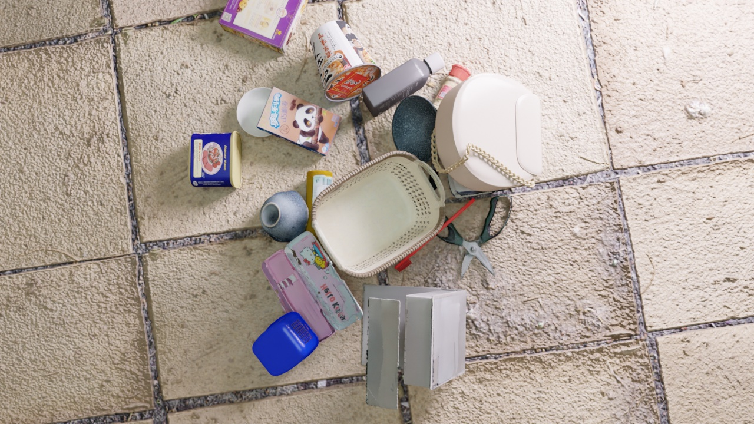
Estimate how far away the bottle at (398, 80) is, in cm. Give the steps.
Edge pixels: (365, 105), (441, 57)
Actual span ≈ 18.2 cm
Span in the image = √((441 − 365)² + (105 − 57)²) = 90 px
Focal length ≈ 540 px
Distance = focal length × actual span ÷ span in the image = 540 × 18.2 ÷ 90 = 109.2 cm
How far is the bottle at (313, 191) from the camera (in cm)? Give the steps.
Edge pixels: (319, 170), (314, 235)
Actual span ≈ 13.2 cm
Span in the image = √((319 − 314)² + (235 − 170)²) = 65 px
Distance = focal length × actual span ÷ span in the image = 540 × 13.2 ÷ 65 = 109.7 cm
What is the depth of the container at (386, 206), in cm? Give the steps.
Edge pixels: (324, 250), (437, 174)
Actual span ≈ 25.6 cm
Span in the image = √((437 − 324)² + (250 − 174)²) = 136 px
Distance = focal length × actual span ÷ span in the image = 540 × 25.6 ÷ 136 = 101.6 cm
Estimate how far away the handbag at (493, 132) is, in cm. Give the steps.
Edge pixels: (486, 73), (486, 191)
Actual span ≈ 22.0 cm
Span in the image = 191 − 73 = 118 px
Distance = focal length × actual span ÷ span in the image = 540 × 22.0 ÷ 118 = 100.7 cm
